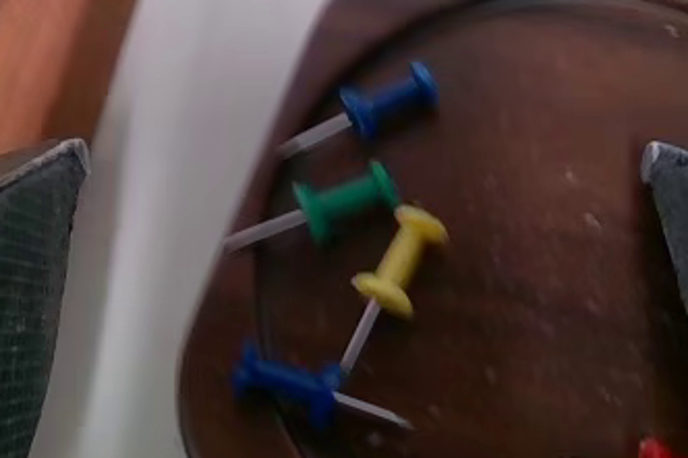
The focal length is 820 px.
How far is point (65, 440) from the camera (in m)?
0.111
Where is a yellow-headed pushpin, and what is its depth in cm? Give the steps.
Position in the image: (419, 226)
Endpoints: (344, 373), (423, 211)
Span in the image = √((423 − 344)² + (373 − 211)²) = 180 px
Real span ≈ 2.4 cm
Depth = focal length × real span / span in the image = 820 × 2.4 / 180 = 10.9 cm
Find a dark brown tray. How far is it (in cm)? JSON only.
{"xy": [548, 347], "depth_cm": 10.3}
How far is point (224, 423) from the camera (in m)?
0.103
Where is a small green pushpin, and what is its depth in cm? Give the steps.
Position in the image: (322, 210)
Endpoints: (230, 234), (396, 188)
Span in the image = √((396 − 230)² + (234 − 188)²) = 172 px
Real span ≈ 2.4 cm
Depth = focal length × real span / span in the image = 820 × 2.4 / 172 = 11.4 cm
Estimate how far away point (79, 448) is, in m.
0.111
